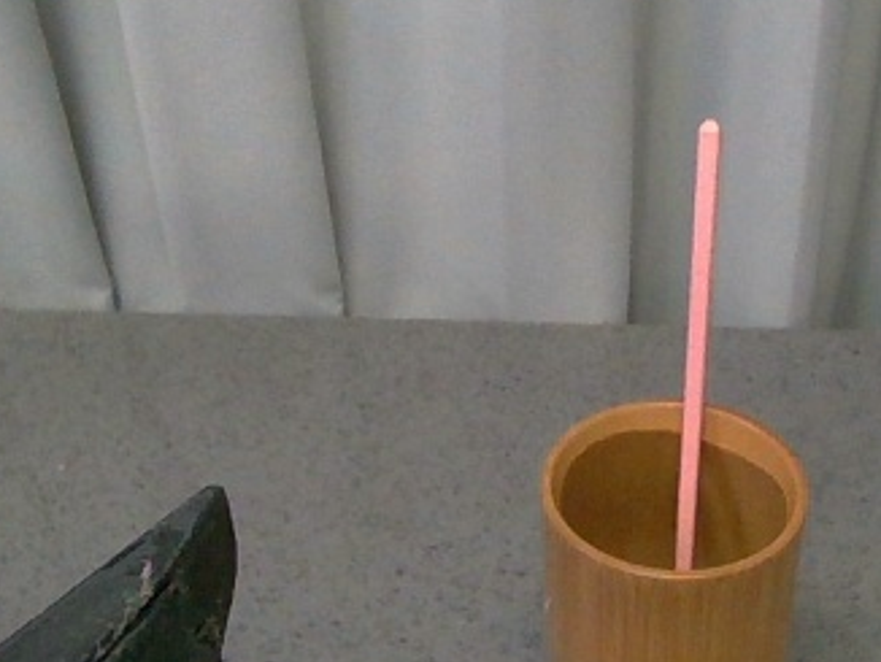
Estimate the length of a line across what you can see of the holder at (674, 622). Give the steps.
Physical size: about 7.5 cm
Opposite edges: (549, 622), (790, 622)
Size in pixels = 790 - 549 = 241 px
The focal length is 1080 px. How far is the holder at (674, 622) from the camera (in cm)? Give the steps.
Distance from the camera = focal length * physical size / size in pixels = 1080 * 7.5 / 241 = 33.6 cm
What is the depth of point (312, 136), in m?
0.59
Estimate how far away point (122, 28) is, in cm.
54.3
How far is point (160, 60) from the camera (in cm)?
55.3
